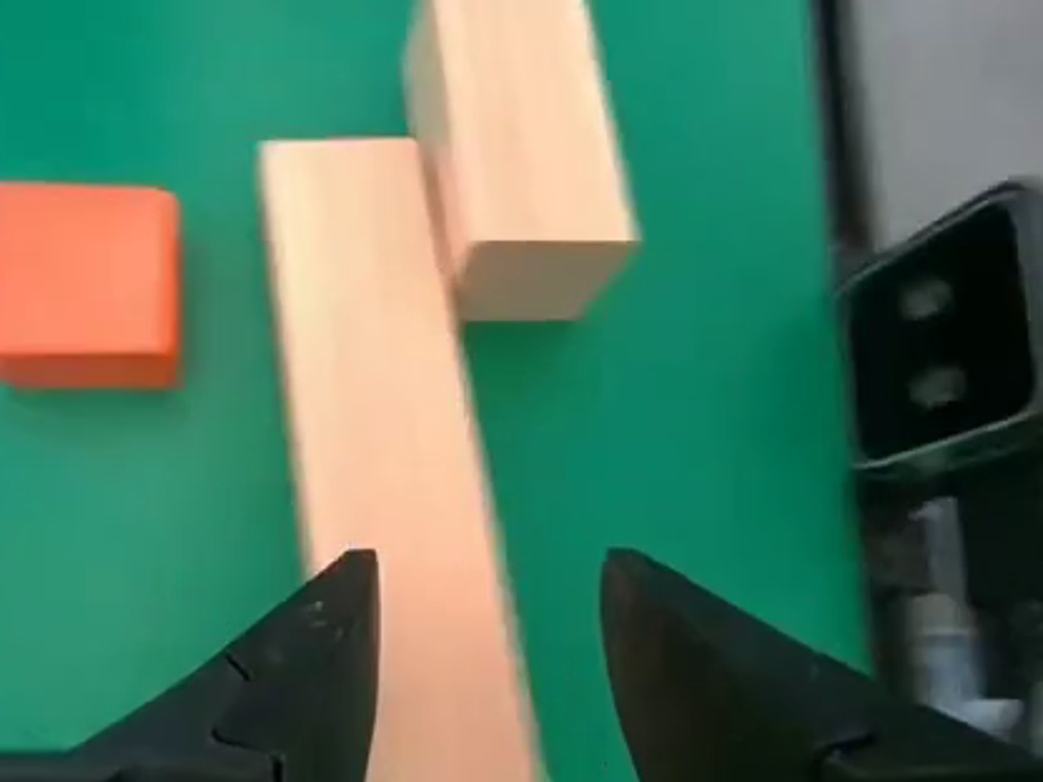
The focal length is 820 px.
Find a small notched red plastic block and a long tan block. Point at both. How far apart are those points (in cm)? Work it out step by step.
Small notched red plastic block: pixel (81, 264), depth ≈ 13.4 cm
Long tan block: pixel (387, 454), depth ≈ 13.2 cm
Gap across the image ≈ 6.0 cm
Depth gap = 13.4 - 13.2 = 0.2 cm
Total distance = √(gap across the image² + depth gap²) = √(6.0² + 0.2²) = 6.0 cm
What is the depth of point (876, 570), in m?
0.16
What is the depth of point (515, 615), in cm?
14.5
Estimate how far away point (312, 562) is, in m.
0.13
